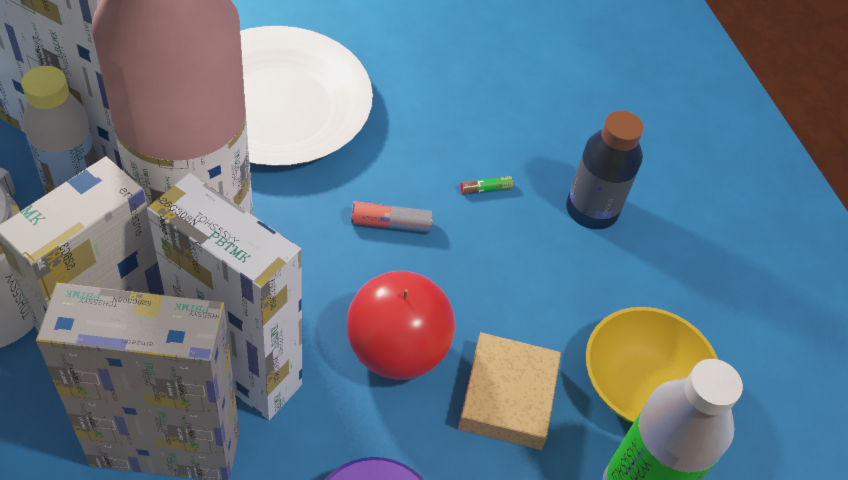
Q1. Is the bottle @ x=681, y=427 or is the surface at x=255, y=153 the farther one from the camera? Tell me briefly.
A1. The surface at x=255, y=153.

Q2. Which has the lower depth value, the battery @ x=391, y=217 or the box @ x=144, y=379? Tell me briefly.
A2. That's the box.

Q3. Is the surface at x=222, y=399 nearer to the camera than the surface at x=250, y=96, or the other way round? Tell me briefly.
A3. the surface at x=222, y=399

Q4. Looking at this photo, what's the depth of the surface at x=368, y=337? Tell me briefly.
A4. Around 0.703m.

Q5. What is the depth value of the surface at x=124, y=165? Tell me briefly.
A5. Close to 0.685m.

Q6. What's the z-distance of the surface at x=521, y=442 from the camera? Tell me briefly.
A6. I'd estimate 0.724m.

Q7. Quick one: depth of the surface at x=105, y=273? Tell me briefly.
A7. Roughly 0.646m.

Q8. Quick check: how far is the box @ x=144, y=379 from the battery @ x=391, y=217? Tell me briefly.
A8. Roughly 0.291m in a straight line.

